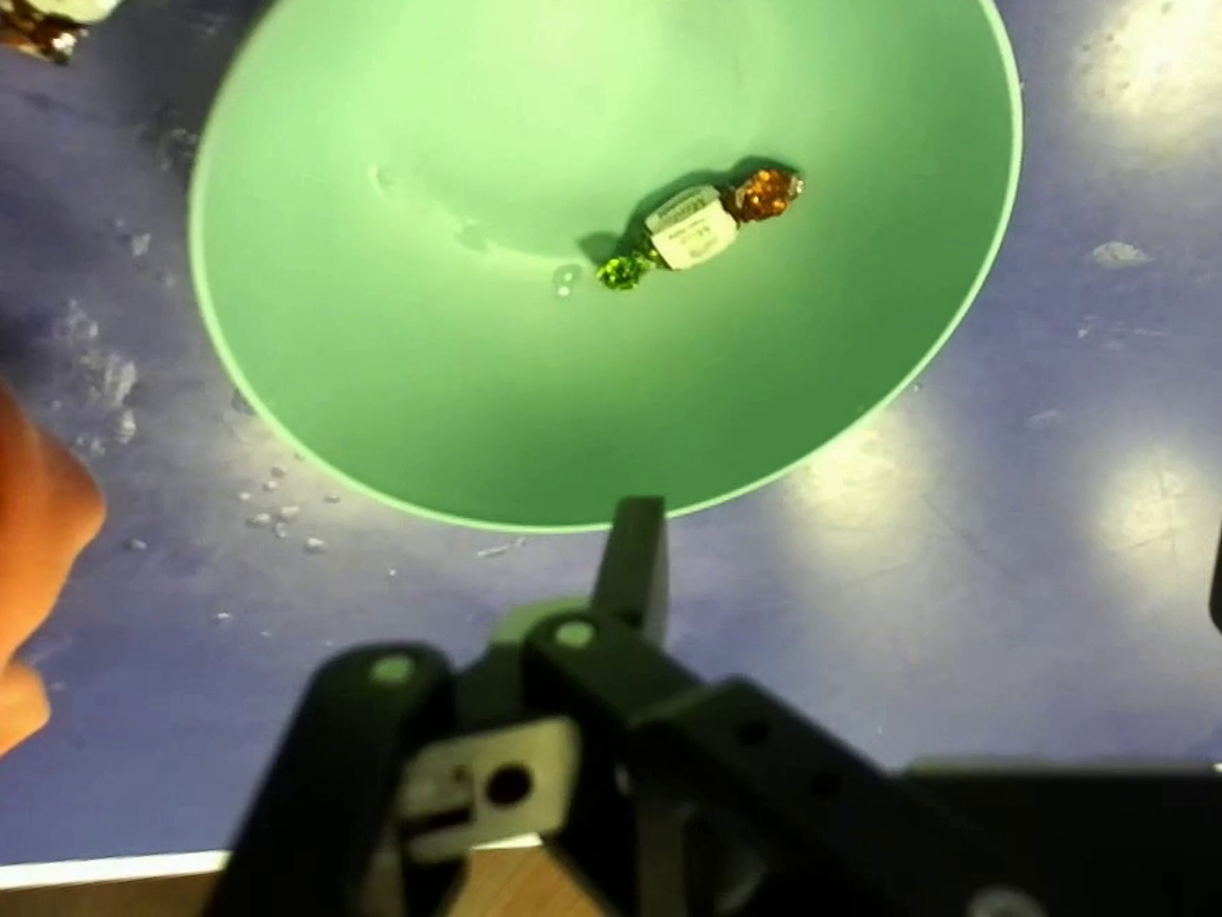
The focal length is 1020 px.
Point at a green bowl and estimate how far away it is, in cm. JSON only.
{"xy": [507, 71], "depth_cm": 23.8}
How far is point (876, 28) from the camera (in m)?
0.223
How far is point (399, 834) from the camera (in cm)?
9.1
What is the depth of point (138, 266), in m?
0.252
